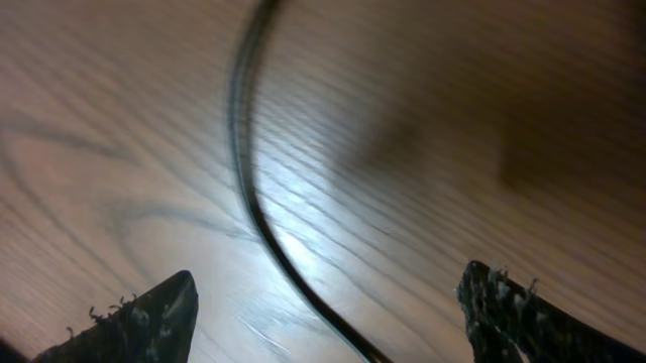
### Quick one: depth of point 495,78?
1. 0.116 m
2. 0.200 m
1.

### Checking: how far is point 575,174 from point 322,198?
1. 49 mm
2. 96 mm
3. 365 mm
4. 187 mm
2.

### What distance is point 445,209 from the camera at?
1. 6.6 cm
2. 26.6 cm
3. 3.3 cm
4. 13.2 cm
4.

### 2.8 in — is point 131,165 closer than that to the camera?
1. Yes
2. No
2.

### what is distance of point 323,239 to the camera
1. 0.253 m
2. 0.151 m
2.

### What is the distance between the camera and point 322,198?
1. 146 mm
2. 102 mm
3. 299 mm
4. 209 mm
1.

